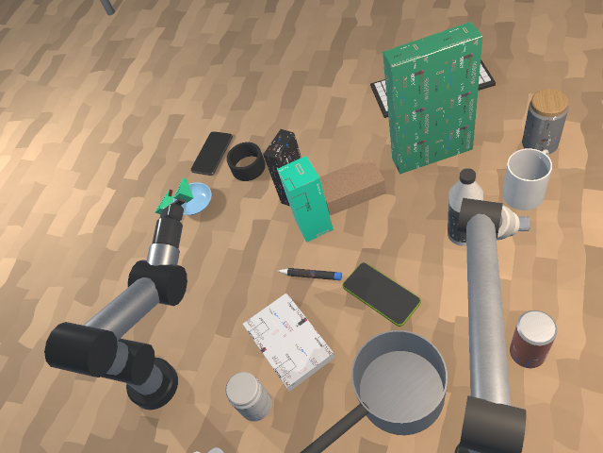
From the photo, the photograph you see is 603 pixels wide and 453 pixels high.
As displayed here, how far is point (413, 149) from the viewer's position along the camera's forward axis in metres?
1.316

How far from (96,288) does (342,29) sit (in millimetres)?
1036

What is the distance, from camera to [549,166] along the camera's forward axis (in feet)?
3.915

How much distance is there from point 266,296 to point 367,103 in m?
0.616

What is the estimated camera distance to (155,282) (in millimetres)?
1056

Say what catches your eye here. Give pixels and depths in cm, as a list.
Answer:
- box (352, 185): 131.8 cm
- marker (312, 274): 124.9 cm

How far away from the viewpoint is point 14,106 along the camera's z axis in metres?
1.823

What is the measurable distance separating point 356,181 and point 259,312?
380mm

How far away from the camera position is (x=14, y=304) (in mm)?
1381

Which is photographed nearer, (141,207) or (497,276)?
(497,276)

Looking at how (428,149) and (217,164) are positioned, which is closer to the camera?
(428,149)

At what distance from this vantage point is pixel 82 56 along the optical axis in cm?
190.5

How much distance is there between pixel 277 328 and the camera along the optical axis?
46.54 inches

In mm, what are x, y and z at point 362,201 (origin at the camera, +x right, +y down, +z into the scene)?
(145, -60, 1346)

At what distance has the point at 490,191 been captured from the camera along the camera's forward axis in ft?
4.267

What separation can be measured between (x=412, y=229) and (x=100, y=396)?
77.1cm

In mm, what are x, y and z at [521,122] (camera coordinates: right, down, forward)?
(543, -257, 1394)
